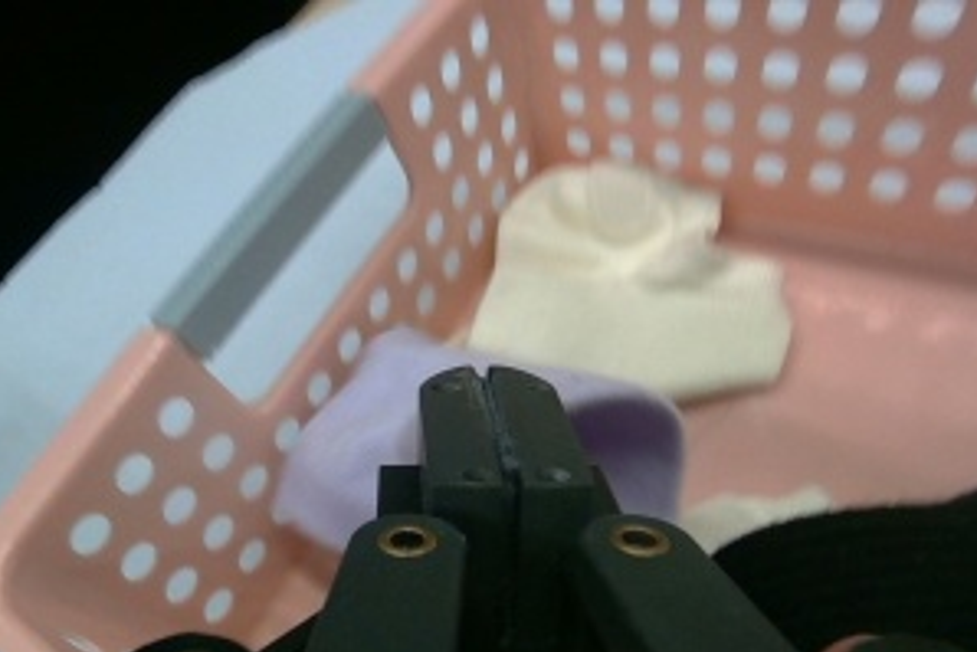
Input: Is the black sock at (x=945, y=555) closer to the image's left edge than to its right edge?
Output: no
Input: If the black sock at (x=945, y=555) were knocked straight sideways toward the farther of the photo's left and right edges, which edge would it head for, left or right?
Output: left
Input: Which vertical rule-of-thirds line is the grey handle farther from: right or left?
Output: right
Input: Which would survive longer if the image were gradually cropped from the left: the cream sock at (x=624, y=280) or the grey handle?
Output: the cream sock
Input: If pixel size alone were used to judge real size, would that method overestimate or underestimate the black sock at (x=945, y=555) relative to the grey handle?
Output: overestimate
Input: Suppose scene points in front of the lens get negative z values. Which object's z is the minimum of the two, the cream sock at (x=624, y=280) or the black sock at (x=945, y=555)?
Output: the cream sock
